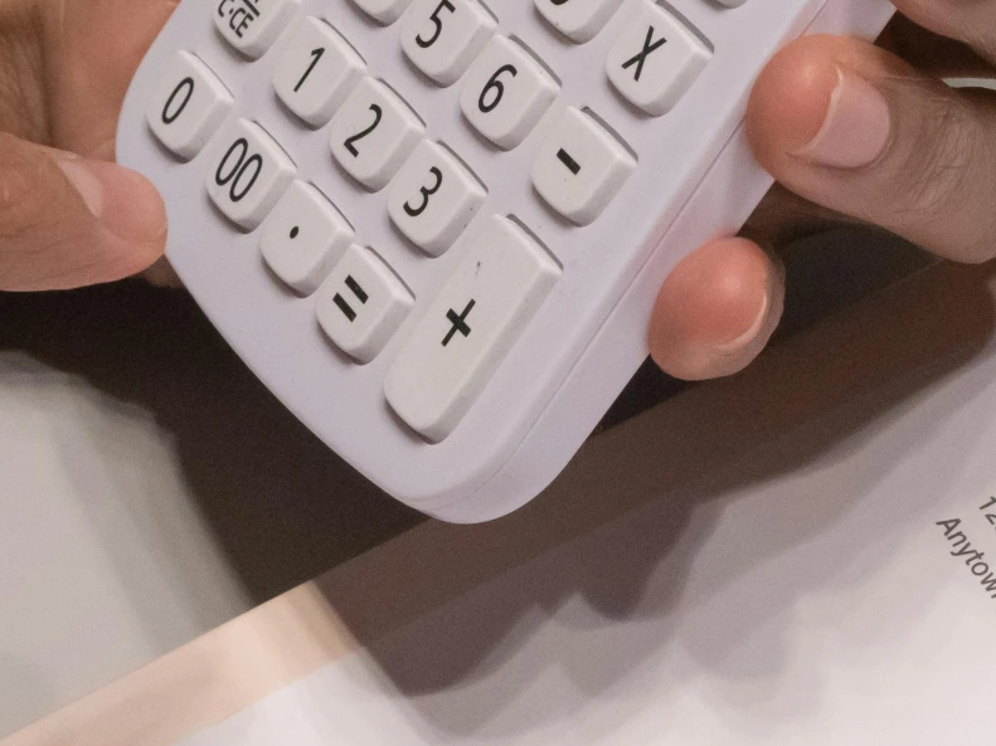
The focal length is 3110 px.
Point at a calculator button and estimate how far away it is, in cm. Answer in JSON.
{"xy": [466, 326], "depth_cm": 25.2}
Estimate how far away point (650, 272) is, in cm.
25.2
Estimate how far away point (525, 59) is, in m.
0.261
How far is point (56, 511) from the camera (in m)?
0.281
